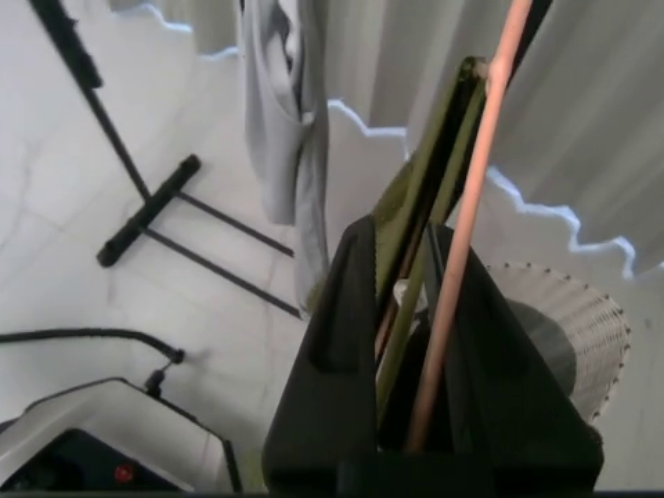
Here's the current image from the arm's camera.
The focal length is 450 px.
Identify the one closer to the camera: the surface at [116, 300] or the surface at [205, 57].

The surface at [116, 300]

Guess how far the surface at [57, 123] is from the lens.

1.45 m

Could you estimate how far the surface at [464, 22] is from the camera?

1.07 m

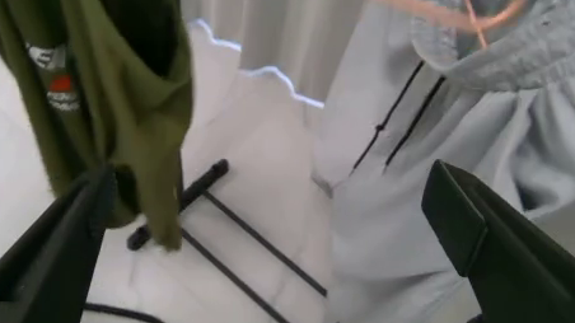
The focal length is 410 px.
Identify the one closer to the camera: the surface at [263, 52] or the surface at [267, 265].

The surface at [267, 265]

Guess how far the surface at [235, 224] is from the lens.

1.25 m

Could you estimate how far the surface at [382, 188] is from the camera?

0.51 m

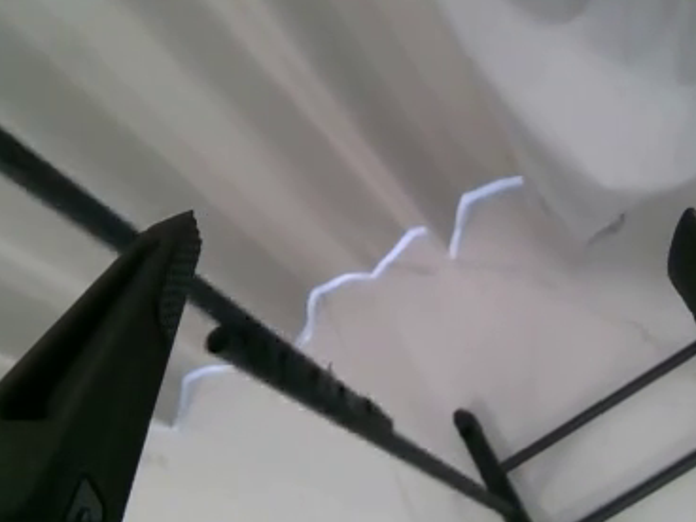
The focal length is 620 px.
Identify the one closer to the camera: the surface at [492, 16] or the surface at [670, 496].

The surface at [492, 16]

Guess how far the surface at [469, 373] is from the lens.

1.20 m

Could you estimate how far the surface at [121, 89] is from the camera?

1.00 m

